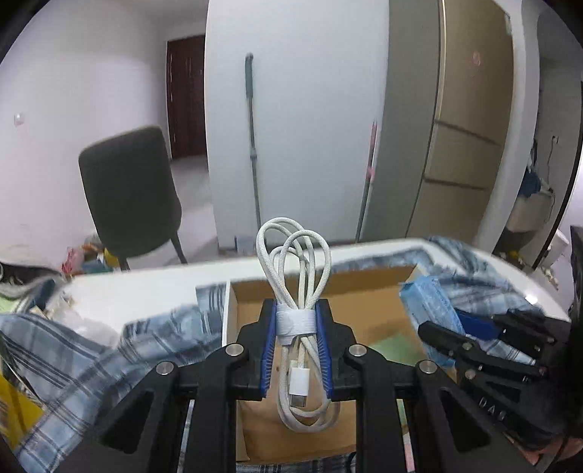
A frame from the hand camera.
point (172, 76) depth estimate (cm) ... 270.8
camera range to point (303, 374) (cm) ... 9.7
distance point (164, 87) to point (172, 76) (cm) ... 23.4
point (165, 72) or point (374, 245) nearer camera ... point (374, 245)
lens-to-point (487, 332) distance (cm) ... 12.2
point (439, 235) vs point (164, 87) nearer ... point (439, 235)
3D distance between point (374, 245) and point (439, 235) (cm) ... 86.4
